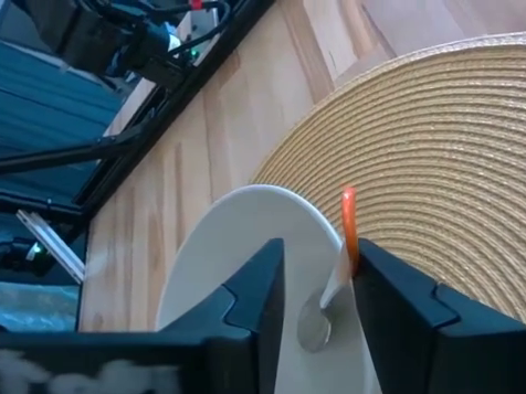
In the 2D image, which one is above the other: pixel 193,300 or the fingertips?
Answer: The fingertips
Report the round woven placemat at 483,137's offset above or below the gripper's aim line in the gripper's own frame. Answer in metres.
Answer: Up: 0.021 metres
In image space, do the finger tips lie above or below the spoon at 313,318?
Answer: Above
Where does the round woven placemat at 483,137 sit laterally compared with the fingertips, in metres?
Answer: Right: 0.085 metres
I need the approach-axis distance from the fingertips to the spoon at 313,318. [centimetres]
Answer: 9.1 centimetres
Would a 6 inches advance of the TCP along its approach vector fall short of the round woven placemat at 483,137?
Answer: No
